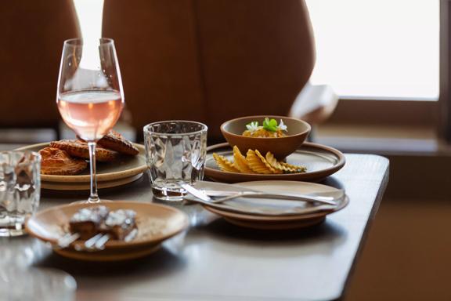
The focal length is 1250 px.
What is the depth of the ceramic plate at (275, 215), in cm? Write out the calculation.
Edges: (204, 205), (347, 205)
Real size ~ 16.5 cm
Size in pixels = 347 - 204 = 143 px
Distance from the camera = focal length * real size / size in pixels = 1250 * 16.5 / 143 = 144.2 cm
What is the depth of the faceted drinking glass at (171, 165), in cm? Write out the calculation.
Edges: (175, 120), (175, 201)
Real size ~ 10.3 cm
Size in pixels = 201 - 120 = 81 px
Distance from the camera = focal length * real size / size in pixels = 1250 * 10.3 / 81 = 159.0 cm
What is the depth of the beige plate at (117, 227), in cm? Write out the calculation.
Edges: (25, 228), (186, 228)
Real size ~ 18.0 cm
Size in pixels = 186 - 25 = 161 px
Distance from the camera = focal length * real size / size in pixels = 1250 * 18.0 / 161 = 139.8 cm
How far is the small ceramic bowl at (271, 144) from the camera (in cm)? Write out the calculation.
Edges: (220, 126), (305, 140)
Real size ~ 11.8 cm
Size in pixels = sqrt((305 - 220)**2 + (140 - 126)**2) = 86 px
Distance from the camera = focal length * real size / size in pixels = 1250 * 11.8 / 86 = 171.5 cm
